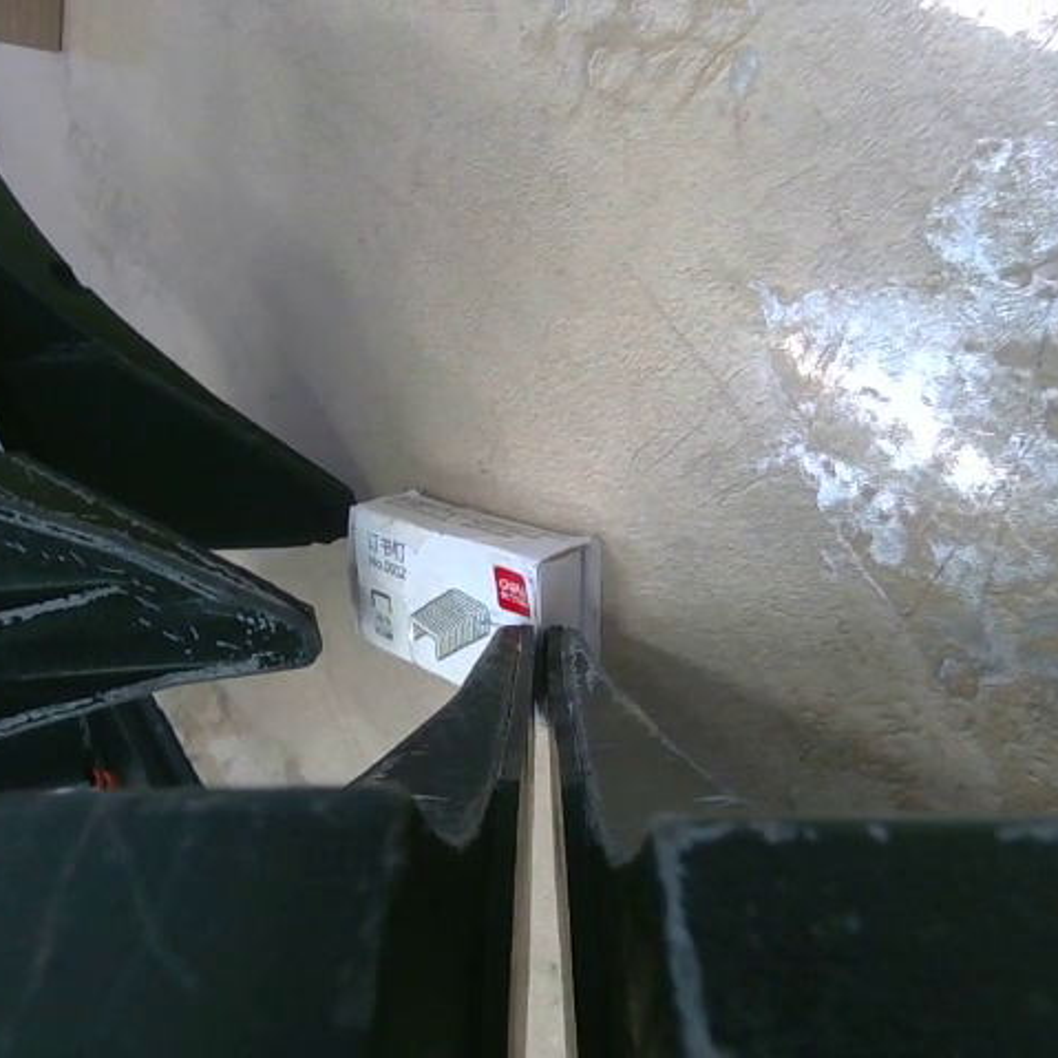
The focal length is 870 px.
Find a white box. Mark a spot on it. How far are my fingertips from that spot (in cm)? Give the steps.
Where the fingertips would meet: pixel (543, 646), depth ≈ 14.9 cm
White box: pixel (442, 573), depth ≈ 16.1 cm
Forward = object depth - fingertip depth = 16.1 - 14.9 = 1.2 cm
Right of the fingertips ≈ -1.9 cm
Down from the fingertips ≈ -1.2 cm
Distance = sqrt(forward^2 + right^2 + down^2) = sqrt(1.2^2 + (-1.9)^2 + (-1.2)^2) = 2.5 cm
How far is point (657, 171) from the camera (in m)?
0.13
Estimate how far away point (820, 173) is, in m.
0.11
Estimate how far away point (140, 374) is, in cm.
18.1
